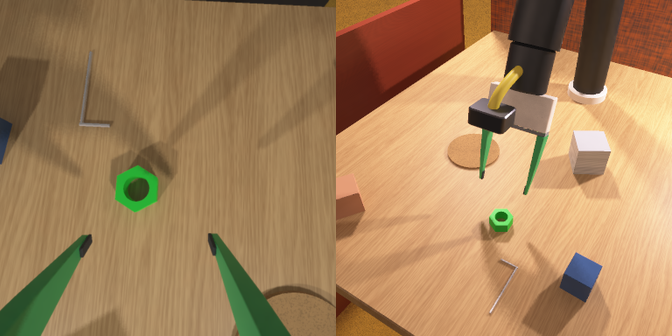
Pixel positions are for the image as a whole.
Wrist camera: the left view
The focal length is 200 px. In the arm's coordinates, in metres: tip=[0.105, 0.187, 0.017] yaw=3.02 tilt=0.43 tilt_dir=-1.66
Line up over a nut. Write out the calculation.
Nut: pixel (125, 183)
Spot straight below the gripper: (155, 227)
Error right in the picture ≈ -0.024 m
Error up in the picture ≈ 0.036 m
Picture right, in the arm's axes = (cos(yaw), sin(yaw)) = (cos(3.02), sin(3.02)) = (-0.993, 0.121)
Picture up, in the arm's axes = (-sin(yaw), cos(yaw)) = (-0.121, -0.993)
Move = error right × picture right + error up × picture up = -0.024 × (-0.993, 0.121) + 0.036 × (-0.121, -0.993) = (0.019, -0.039) m
Goal = tip + move = (0.105, 0.187) + (0.019, -0.039) = (0.124, 0.148) m
Distance to move = √(0.019² + (-0.039)²) = 0.043 m
Lined up before moving (within 0.02 m)? 0.043 ≥ 0.02, so no
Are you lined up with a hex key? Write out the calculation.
Hex key: pixel (84, 98)
Spot straight below the gripper: (155, 227)
Error right in the picture ≈ -0.067 m
Error up in the picture ≈ 0.116 m
Picture right, in the arm's axes = (cos(yaw), sin(yaw)) = (cos(3.02), sin(3.02)) = (-0.993, 0.121)
Picture up, in the arm's axes = (-sin(yaw), cos(yaw)) = (-0.121, -0.993)
Move = error right × picture right + error up × picture up = -0.067 × (-0.993, 0.121) + 0.116 × (-0.121, -0.993) = (0.052, -0.123) m
Goal = tip + move = (0.105, 0.187) + (0.052, -0.123) = (0.157, 0.064) m
Distance to move = √(0.052² + (-0.123)²) = 0.134 m
Lined up (within 0.02 m)? 0.134 ≥ 0.02, so no
